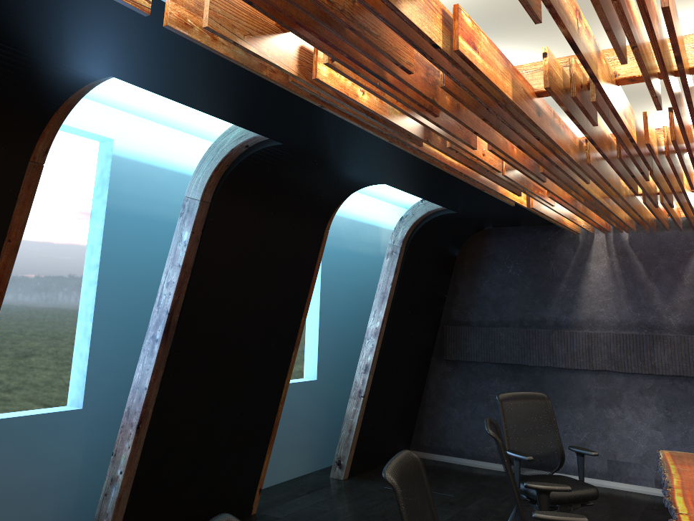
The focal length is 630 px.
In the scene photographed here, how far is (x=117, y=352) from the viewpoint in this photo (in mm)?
5504

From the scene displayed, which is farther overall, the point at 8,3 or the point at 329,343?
the point at 329,343

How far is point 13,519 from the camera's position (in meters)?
4.79

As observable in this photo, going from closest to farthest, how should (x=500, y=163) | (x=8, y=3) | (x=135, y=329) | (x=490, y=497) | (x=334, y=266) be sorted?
(x=8, y=3)
(x=500, y=163)
(x=135, y=329)
(x=490, y=497)
(x=334, y=266)

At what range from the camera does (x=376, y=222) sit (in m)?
9.42

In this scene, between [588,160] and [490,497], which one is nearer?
[588,160]

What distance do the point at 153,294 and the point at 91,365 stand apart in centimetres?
82

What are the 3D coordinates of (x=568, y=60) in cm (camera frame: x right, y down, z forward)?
(121, -108, 331)

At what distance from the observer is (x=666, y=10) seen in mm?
2082

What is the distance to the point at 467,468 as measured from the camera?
8.42 m

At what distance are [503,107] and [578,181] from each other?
2.07 metres

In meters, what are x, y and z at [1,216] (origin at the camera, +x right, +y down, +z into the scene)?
(-1.91, -0.25, 3.47)

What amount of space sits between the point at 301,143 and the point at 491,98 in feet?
5.72

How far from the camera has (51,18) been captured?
2.55m

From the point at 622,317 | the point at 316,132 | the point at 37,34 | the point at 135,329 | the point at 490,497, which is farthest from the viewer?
the point at 622,317

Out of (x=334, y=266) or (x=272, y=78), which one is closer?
(x=272, y=78)

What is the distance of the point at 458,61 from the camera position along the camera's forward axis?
2.61m

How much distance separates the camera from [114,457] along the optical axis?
4865 millimetres

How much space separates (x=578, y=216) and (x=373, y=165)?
2.71m

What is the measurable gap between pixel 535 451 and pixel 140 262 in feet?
12.4

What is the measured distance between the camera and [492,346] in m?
8.48

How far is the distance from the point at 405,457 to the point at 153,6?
2.31m

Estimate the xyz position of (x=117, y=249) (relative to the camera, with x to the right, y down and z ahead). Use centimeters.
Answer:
(-199, -10, 547)
